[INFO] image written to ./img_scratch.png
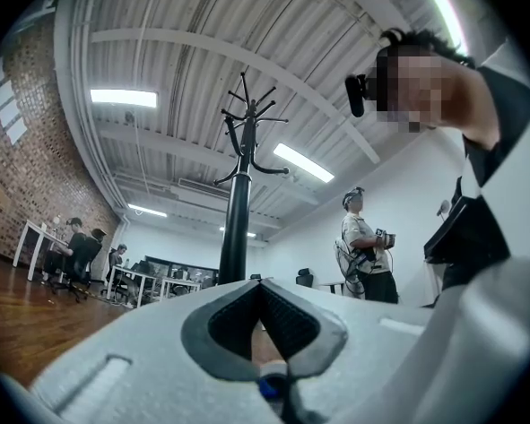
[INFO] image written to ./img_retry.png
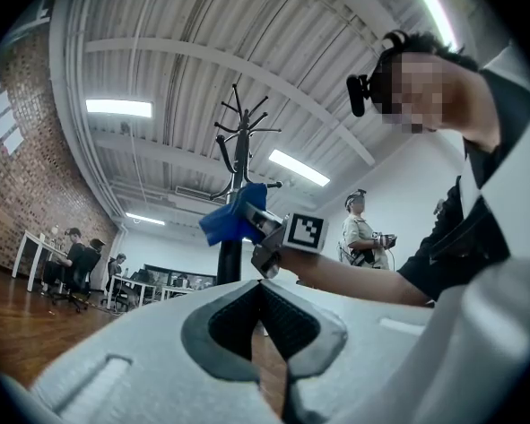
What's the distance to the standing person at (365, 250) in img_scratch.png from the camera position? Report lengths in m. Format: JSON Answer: {"result_m": 1.02}
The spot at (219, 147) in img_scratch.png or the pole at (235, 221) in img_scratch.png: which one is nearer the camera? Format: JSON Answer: {"result": "pole at (235, 221) in img_scratch.png"}
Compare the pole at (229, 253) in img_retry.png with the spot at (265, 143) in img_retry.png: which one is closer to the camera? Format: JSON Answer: {"result": "pole at (229, 253) in img_retry.png"}
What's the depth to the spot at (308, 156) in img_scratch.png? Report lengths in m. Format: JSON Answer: {"result_m": 2.57}
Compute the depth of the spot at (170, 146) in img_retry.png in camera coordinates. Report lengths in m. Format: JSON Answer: {"result_m": 2.10}
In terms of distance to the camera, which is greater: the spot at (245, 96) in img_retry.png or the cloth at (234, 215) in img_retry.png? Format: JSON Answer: {"result": "spot at (245, 96) in img_retry.png"}
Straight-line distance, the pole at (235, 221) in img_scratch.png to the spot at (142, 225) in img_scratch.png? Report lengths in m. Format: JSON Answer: {"result_m": 5.57}
